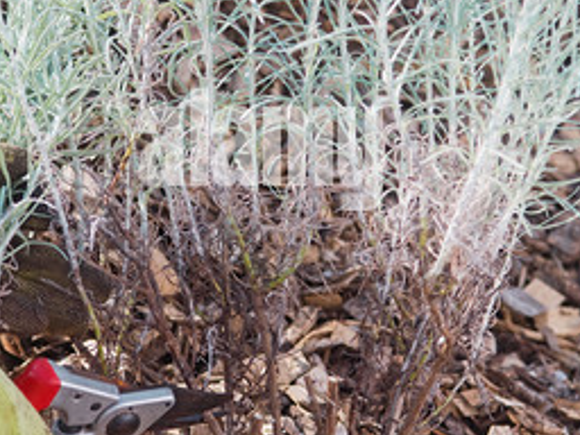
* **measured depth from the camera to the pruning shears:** 36.4 inches
